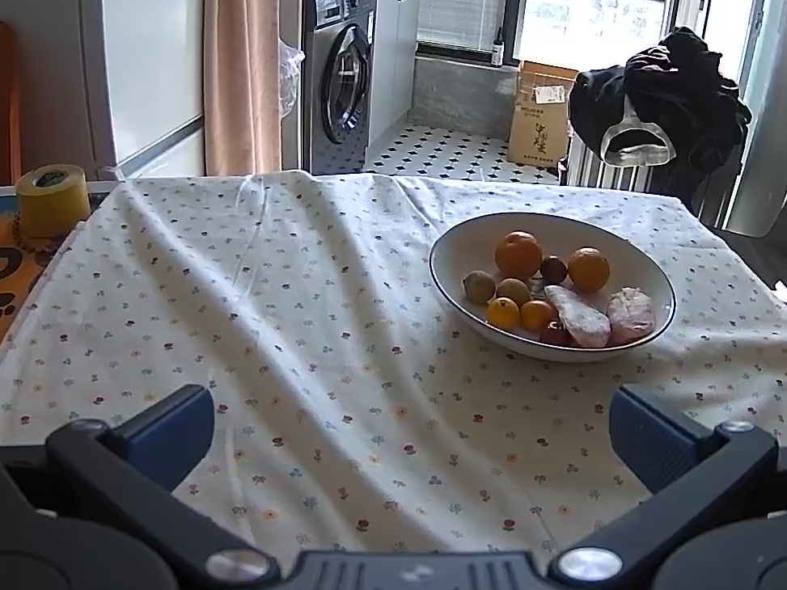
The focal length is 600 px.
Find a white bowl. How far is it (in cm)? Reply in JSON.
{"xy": [463, 249], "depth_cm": 52.4}
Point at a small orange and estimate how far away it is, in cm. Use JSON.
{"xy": [589, 267], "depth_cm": 50.4}
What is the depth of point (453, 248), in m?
0.52
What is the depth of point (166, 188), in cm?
64.2
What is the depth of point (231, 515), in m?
0.30
